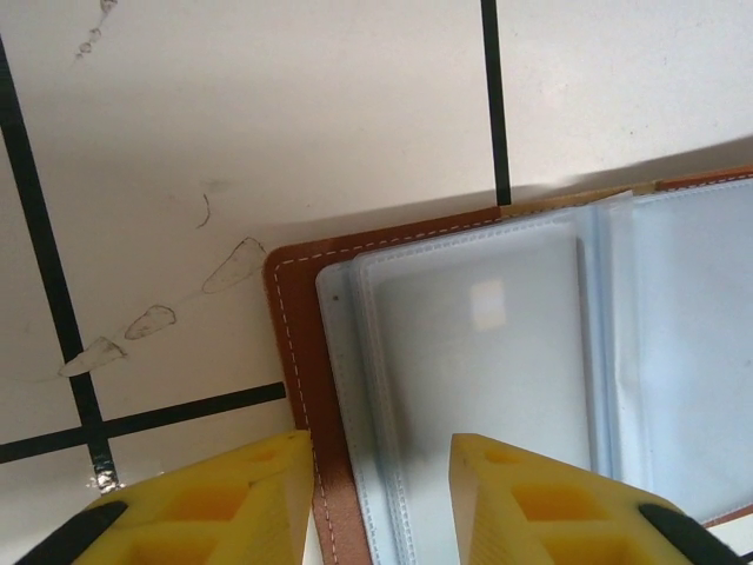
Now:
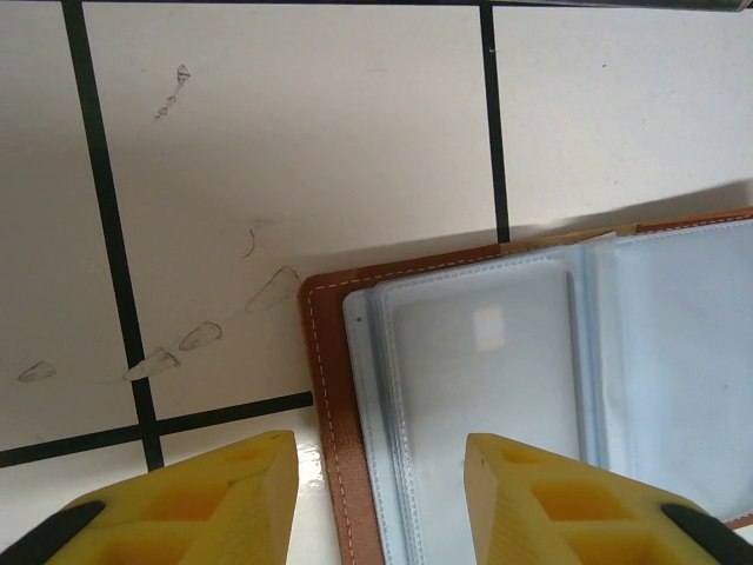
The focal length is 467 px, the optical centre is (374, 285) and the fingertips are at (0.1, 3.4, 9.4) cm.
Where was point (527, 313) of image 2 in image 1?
[531, 286]
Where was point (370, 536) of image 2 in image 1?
[355, 539]
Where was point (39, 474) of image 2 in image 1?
out of view
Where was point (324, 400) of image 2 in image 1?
[298, 392]
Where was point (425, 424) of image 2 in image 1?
[414, 416]
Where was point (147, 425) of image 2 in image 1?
[92, 427]
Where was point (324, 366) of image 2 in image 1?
[296, 353]
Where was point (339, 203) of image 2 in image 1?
[309, 161]
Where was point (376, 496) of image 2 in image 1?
[362, 496]
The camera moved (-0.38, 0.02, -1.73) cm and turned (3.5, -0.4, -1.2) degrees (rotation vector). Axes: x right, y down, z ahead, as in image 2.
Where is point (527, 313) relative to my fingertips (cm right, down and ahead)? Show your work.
Match in image 1: (531, 286)
Lens distortion: small
Corrected for the turn = (531, 286) rotated by (-3.5, 0.4, 1.2) degrees = (535, 318)
Disparity in x = 535 − 527 = 8 px, too small to triangulate
Estimated depth ≈ 12.6 cm
Right of the camera = (x − centre x) × depth ÷ focal length = (527 − 374) × 12.6 ÷ 467 = 4.1 cm
Down from the camera = (y − centre y) × depth ÷ focal length = (313 − 285) × 12.6 ÷ 467 = 0.8 cm
Offset = (right, down, depth) − fingertips = (4.1, 0.8, 12.6) − (0.1, 3.4, 9.4) = (4.0, -2.6, 3.2) cm
Would the fingertips close on that exact spot? no
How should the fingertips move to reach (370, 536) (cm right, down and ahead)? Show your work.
Match in image 1: (355, 539)
Lens distortion: small
Corrected for the turn = (355, 539) rotated by (-3.5, 0.4, 1.2) degrees = (352, 577)
Disparity in y = 577 − 536 = 41 px
Pixels from centre = 577 − 285 = 292 px
Depth = (focal length × move down − pixels from centre × move ahead) ÷ disparity = (467 × 0.02 − 292 × (-1.73)) ÷ 41 = (9.34 − (-505.16)) ÷ 41 = 514.5 ÷ 41 = 12.5 cm
Right of the camera = (x − centre x) × depth ÷ focal length = (370 − 374) × 12.5 ÷ 467 = -0.1 cm
Down from the camera = (y − centre y) × depth ÷ focal length = (536 − 285) × 12.5 ÷ 467 = 6.7 cm
Offset = (right, down, depth) − fingertips = (-0.1, 6.7, 12.5) − (0.1, 3.4, 9.4) = (-0.2, 3.3, 3.1) cm
Would the fingertips close on that exact spot? no
